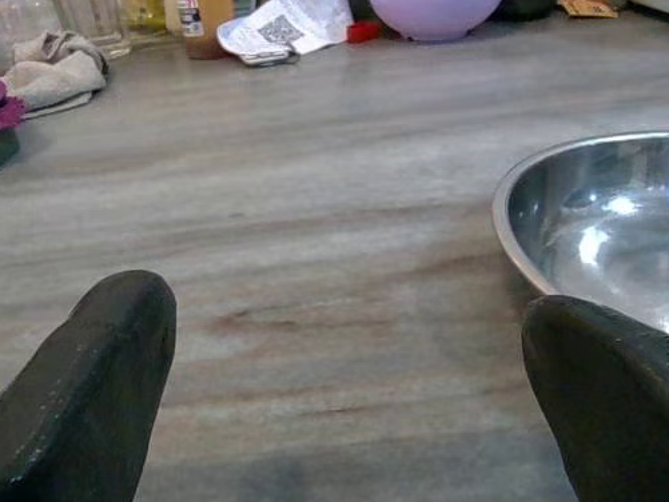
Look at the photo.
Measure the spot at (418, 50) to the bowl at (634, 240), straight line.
approx 0.343 m
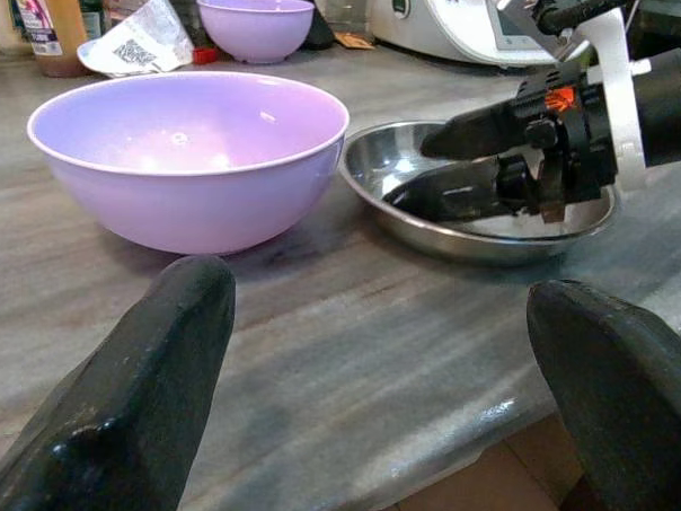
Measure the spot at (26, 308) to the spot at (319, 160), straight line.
approx 0.137 m
